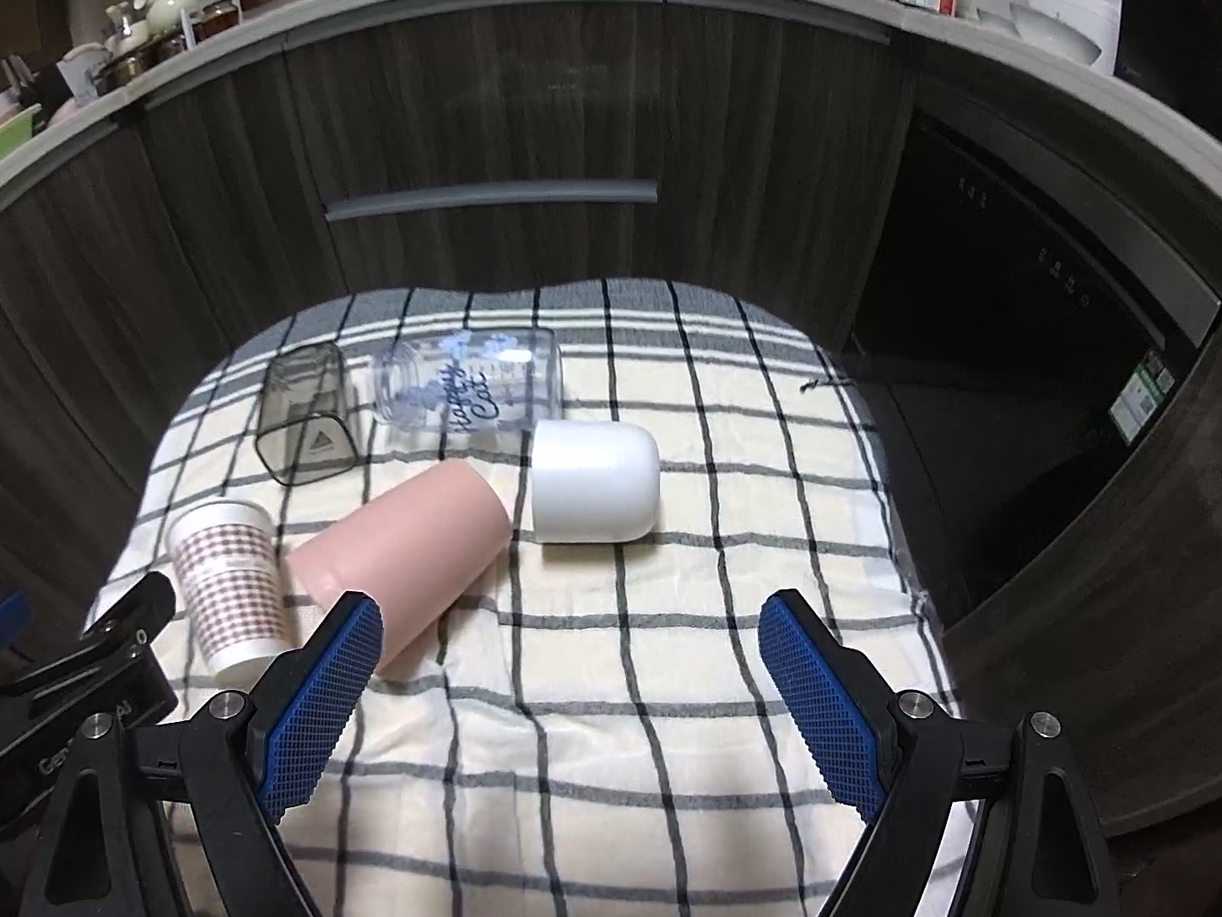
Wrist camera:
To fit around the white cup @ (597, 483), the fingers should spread 7cm.
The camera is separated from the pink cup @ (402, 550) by 23cm.
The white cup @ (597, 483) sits 25cm from the camera.
